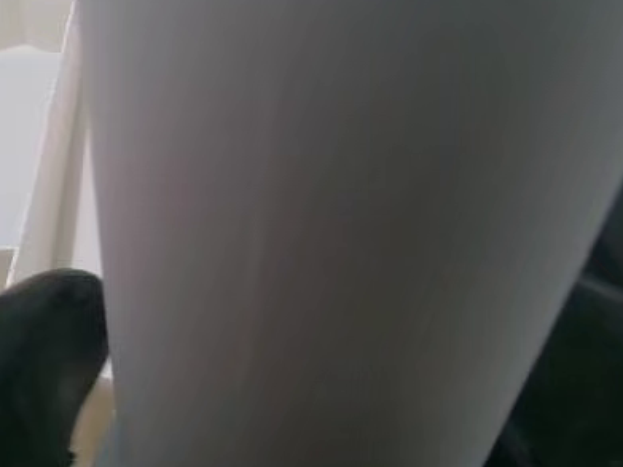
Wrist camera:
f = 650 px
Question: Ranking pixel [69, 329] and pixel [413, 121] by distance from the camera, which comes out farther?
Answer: Pixel [69, 329] lies farther out.

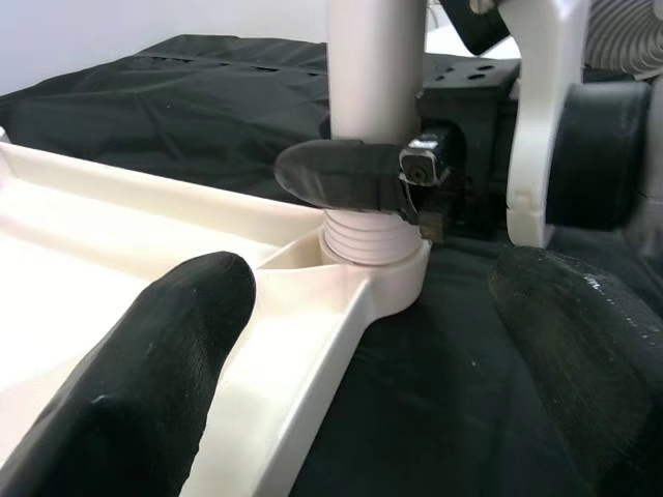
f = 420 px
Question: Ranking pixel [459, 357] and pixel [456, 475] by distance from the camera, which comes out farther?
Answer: Pixel [459, 357] lies farther out.

